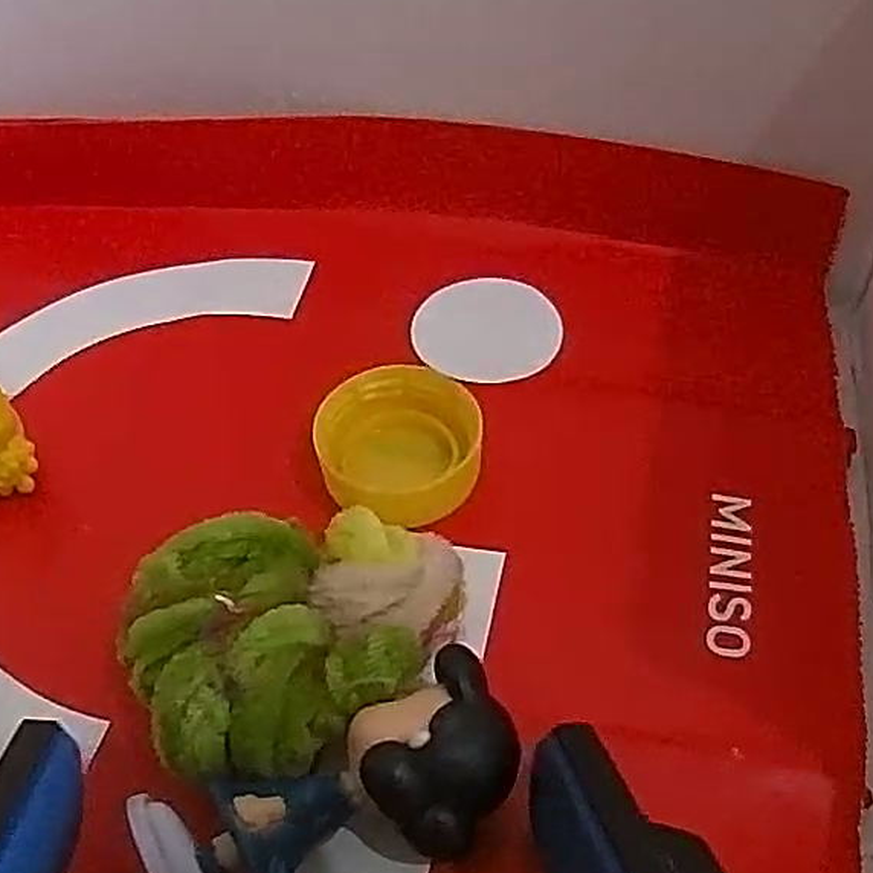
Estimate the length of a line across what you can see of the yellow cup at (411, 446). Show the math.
Physical size ≈ 3.0 cm
Opposite edges: (315, 446), (481, 446)
Size in the image = 481 − 315 = 166 px
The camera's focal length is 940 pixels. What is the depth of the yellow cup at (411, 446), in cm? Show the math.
Distance = focal length × physical size ÷ size in the image = 940 × 3.0 ÷ 166 = 17.0 cm
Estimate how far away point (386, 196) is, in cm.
21.5
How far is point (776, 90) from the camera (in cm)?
16.3
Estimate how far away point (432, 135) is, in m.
0.200
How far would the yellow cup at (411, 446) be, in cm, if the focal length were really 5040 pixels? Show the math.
Distance = focal length × physical size ÷ size in the image = 5040 × 3.0 ÷ 166 = 91.1 cm
